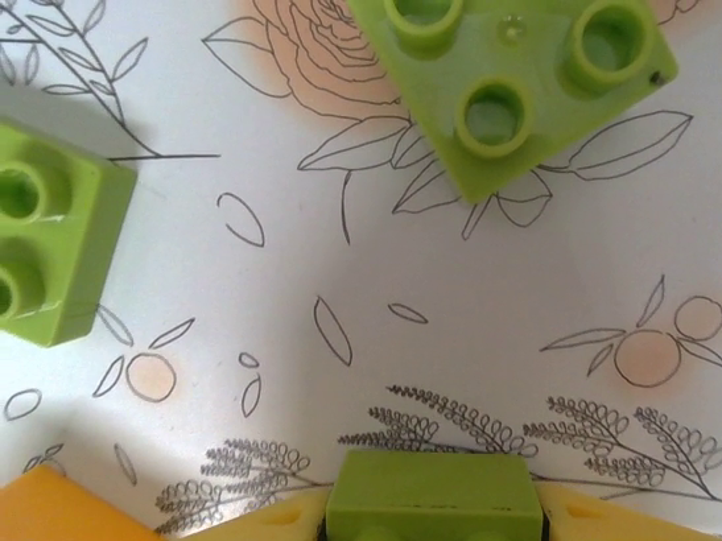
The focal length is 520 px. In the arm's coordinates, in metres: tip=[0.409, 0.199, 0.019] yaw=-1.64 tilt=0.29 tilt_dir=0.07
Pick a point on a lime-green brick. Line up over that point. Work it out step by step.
Lime-green brick: pixel (432, 527)
Where the gripper would land: (432, 512)
Gap right in the image: about 0.000 m
Gap up in the image: about 0.008 m, after correcting for the viewing angle (in raw pixels, the point is below the landing spot)
Image right, in the arm's axes = (cos(yaw), sin(yaw)) = (cos(-1.64), sin(-1.64)) = (-0.069, -0.998)
Image up, in the arm's axes = (-sin(yaw), cos(yaw)) = (0.998, -0.069)
Move = gap right * image right + gap up * image up = 0.000 * (-0.069, -0.998) + 0.008 * (0.998, -0.069) = (0.008, -0.001) m
Goal = tip + move = (0.409, 0.199) + (0.008, -0.001) = (0.417, 0.198) m
Length of the move = sqrt(0.008^2 + (-0.001)^2) = 0.008 m
Already lined up (within 0.02 m)? 0.008 < 0.02, so yes
